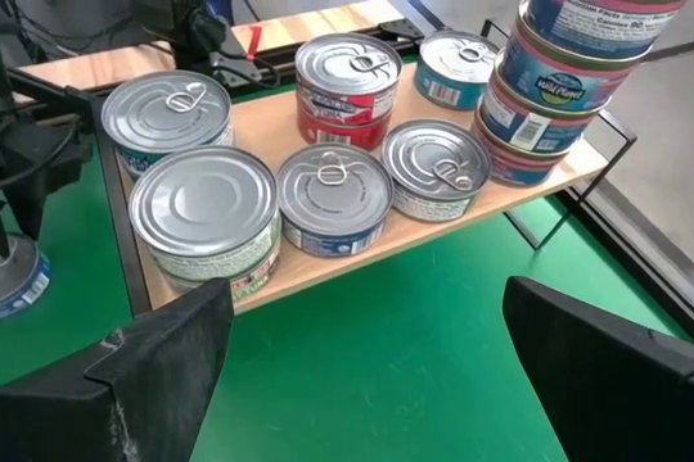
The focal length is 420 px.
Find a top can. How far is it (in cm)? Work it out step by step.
Location: (347, 63)
Edges: (296, 64), (401, 64)
Size in the image = 401 - 296 = 105 px
Physical size ≈ 8.5 cm
Depth = focal length * physical size / size in the image = 420 * 8.5 / 105 = 34.0 cm
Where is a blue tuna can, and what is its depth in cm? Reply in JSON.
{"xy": [459, 53], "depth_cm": 40.0}
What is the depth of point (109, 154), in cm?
30.5
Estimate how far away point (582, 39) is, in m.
0.242
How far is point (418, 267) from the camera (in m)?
0.473
